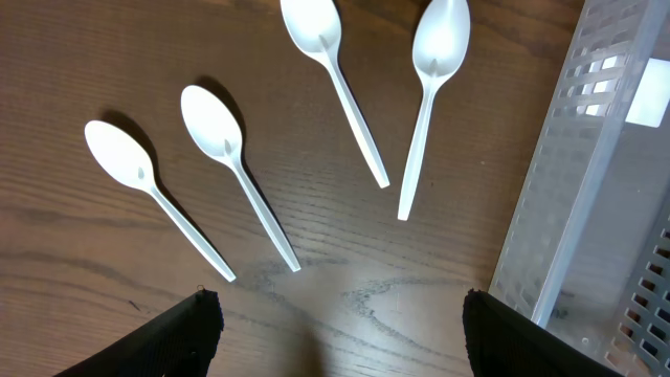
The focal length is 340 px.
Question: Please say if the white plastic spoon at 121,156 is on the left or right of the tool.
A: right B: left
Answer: B: left

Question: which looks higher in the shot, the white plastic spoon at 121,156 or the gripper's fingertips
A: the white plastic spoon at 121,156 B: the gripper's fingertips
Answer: A: the white plastic spoon at 121,156

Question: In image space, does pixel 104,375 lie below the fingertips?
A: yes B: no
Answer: A: yes

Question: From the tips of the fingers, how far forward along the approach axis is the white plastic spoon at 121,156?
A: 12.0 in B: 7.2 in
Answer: B: 7.2 in

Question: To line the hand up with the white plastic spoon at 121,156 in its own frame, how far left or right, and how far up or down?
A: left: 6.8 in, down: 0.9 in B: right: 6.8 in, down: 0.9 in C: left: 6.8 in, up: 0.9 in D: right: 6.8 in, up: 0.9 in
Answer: A: left: 6.8 in, down: 0.9 in

